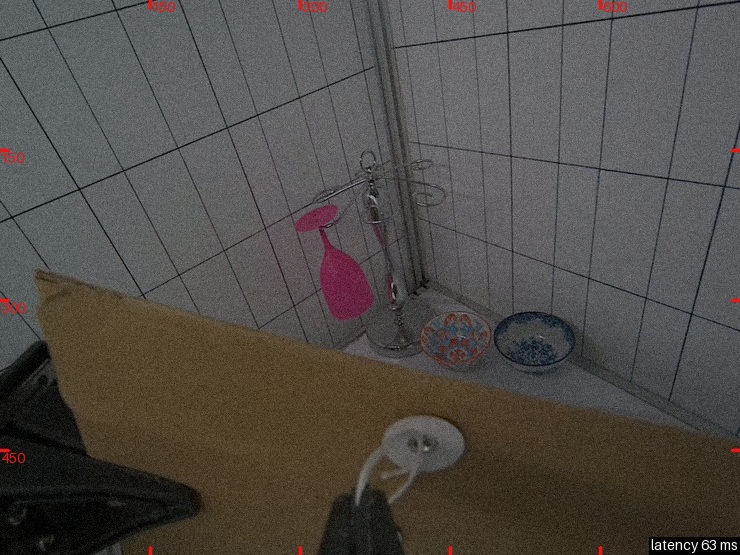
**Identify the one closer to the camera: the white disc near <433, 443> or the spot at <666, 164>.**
white disc near <433, 443>

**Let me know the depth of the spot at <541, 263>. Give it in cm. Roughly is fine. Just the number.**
67

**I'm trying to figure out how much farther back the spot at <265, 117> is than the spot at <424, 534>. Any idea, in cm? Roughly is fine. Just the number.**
51

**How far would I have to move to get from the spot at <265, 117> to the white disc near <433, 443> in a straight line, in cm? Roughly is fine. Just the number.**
65

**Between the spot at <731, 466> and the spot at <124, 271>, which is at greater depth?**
spot at <124, 271>

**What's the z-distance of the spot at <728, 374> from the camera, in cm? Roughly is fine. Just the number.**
50

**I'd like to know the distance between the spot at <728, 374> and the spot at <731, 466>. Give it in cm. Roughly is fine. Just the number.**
52

